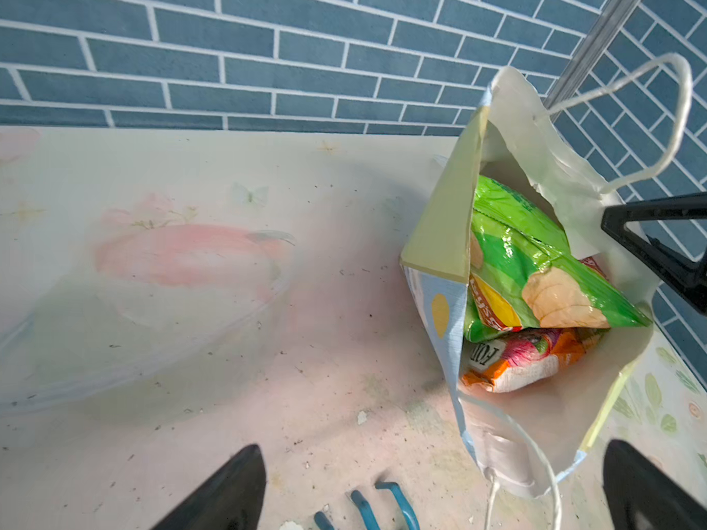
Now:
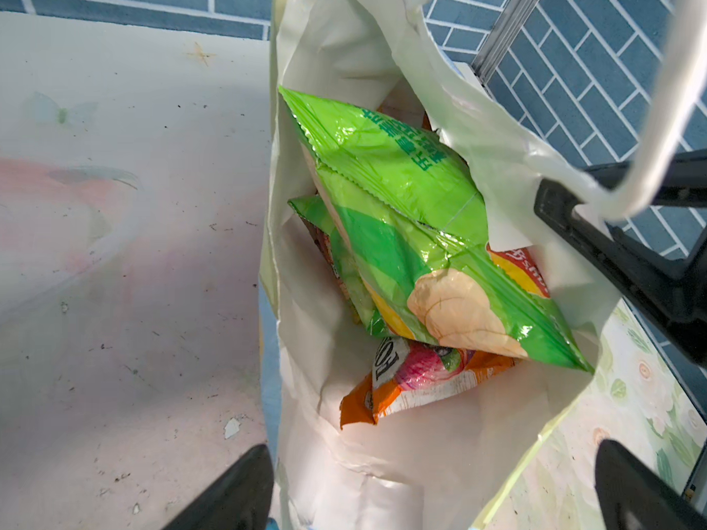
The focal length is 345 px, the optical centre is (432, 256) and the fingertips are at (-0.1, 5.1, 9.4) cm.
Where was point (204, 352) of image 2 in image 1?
[341, 361]
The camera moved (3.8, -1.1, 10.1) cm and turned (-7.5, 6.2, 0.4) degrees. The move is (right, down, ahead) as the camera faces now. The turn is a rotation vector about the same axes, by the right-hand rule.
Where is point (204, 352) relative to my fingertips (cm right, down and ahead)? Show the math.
In image 1: (341, 361)
Lens distortion: small
With the camera's turn undone = (341, 361) rotated by (7.5, -6.2, -0.4) degrees = (304, 317)
Parallax in x = 304 - 204 = 100 px
Pixels from centre = 304 - 432 = -128 px
Depth = (focal length * move right - pixels from centre * move ahead) / parallax = (345 * 3.8 - (-128) * 10.1) / 100 = (1311 - (-1292.8)) / 100 = 2603.8 / 100 = 26.0 cm
Right of the camera ≈ -17.2 cm
Down from the camera ≈ 6.6 cm
Offset = (right, down, depth) - fingertips = (-17.2, 6.6, 26.0) - (-0.1, 5.1, 9.4) = (-17.1, 1.5, 16.6) cm
Would the fingertips close on that exact spot? no
